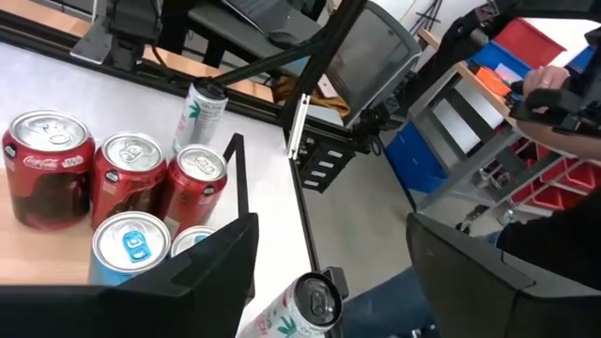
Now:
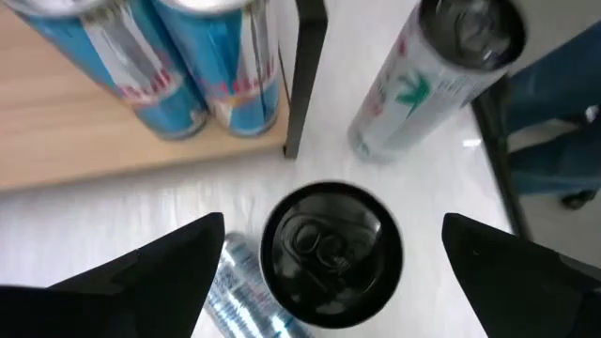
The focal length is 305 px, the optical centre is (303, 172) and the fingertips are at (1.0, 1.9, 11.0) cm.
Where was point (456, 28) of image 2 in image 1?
[311, 300]
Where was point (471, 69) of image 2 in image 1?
[316, 325]
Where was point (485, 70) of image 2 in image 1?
[323, 325]
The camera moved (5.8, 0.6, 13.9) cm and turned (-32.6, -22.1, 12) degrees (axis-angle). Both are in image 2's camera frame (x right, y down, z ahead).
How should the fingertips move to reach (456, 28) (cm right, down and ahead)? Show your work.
Match in image 1: (311, 300)
Lens distortion: small
With the camera's turn undone = (311, 300) rotated by (32.6, 22.1, -12) degrees = (443, 104)
Parallax in y = 104 - 28 = 76 px
Pixels from centre = 104 - 172 = -68 px
Depth = (focal length × move down - pixels from centre × move ahead) / parallax = (305 × 0.6 - (-68) × 13.9) / 76 = (183 - (-945.2)) / 76 = 1128.2 / 76 = 14.8 cm
Right of the camera = (x - centre x) × depth / focal length = (456 - 303) × 14.8 / 305 = 7.4 cm
Down from the camera = (y - centre y) × depth / focal length = (28 - 172) × 14.8 / 305 = -7.0 cm
Offset = (right, down, depth) - fingertips = (7.4, -7.0, 14.8) - (1.0, 1.9, 11.0) = (6.4, -8.9, 3.8) cm
Between the fingers? no
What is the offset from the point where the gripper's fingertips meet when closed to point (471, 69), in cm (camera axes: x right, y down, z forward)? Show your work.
Match in image 1: (316, 325)
Lens distortion: too large to triangulate
Depth by eye ≈ 13.8 cm
Right of the camera = (x - centre x) × depth / focal length = (471 - 303) × 13.8 / 305 = 7.6 cm
Down from the camera = (y - centre y) × depth / focal length = (69 - 172) × 13.8 / 305 = -4.7 cm
Offset = (right, down, depth) - fingertips = (7.6, -4.7, 13.8) - (1.0, 1.9, 11.0) = (6.6, -6.6, 2.8) cm
Between the fingers? no
